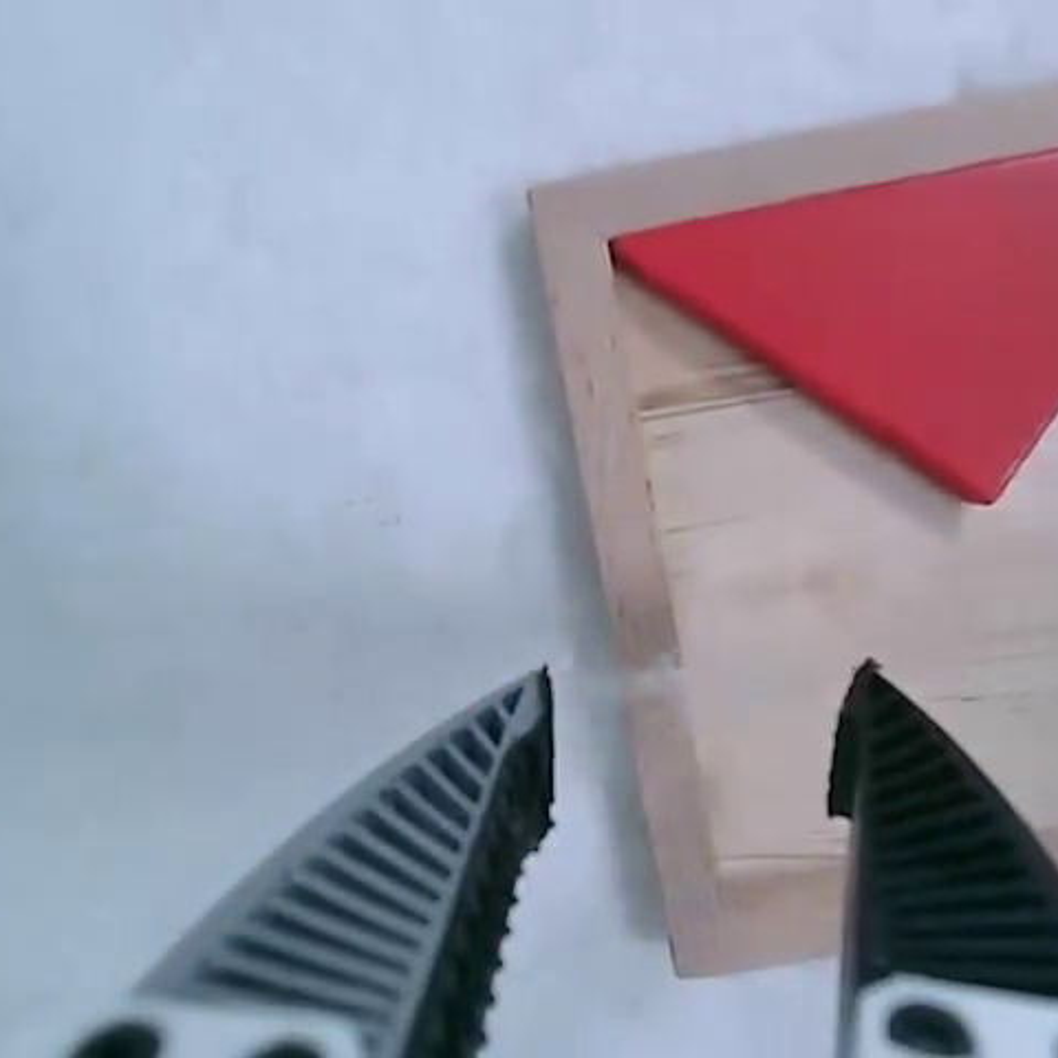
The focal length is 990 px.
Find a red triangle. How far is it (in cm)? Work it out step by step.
Pixel: (937, 298)
Endpoints: (931, 174), (993, 499)
Span in pixels = √((993 − 931)² + (499 − 174)²) = 331 px
Physical span ≈ 4.8 cm
Distance from the camera = focal length × physical span / span in pixels = 990 × 4.8 / 331 = 14.4 cm
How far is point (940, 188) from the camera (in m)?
0.14
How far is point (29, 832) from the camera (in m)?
0.16
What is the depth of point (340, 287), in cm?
15.3
